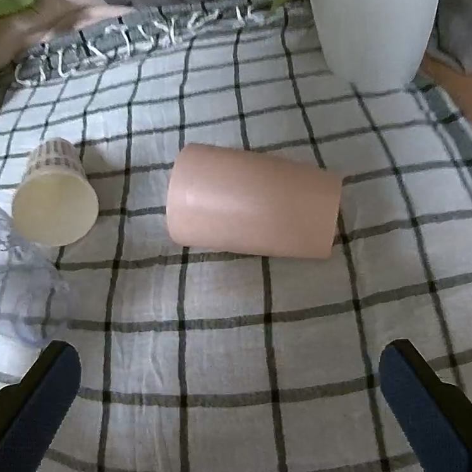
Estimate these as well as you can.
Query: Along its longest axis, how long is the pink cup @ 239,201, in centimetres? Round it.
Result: 11 centimetres
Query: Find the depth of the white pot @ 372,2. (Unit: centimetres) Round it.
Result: 28 centimetres
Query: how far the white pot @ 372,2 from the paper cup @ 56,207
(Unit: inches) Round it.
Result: 13 inches
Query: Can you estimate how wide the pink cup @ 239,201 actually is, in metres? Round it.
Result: 0.07 metres
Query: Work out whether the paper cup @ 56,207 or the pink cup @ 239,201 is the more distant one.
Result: the paper cup
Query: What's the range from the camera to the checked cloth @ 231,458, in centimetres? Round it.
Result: 20 centimetres
